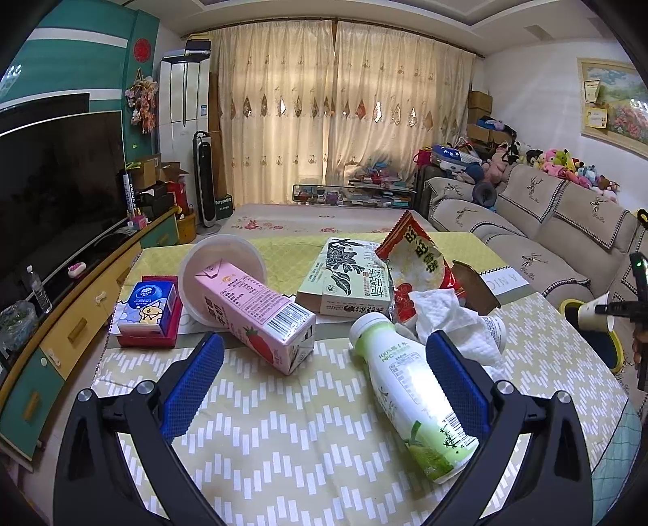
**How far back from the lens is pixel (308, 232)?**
around 1.80 meters

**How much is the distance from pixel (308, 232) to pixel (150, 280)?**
around 1.59 meters

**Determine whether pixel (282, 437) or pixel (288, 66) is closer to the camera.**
pixel (282, 437)

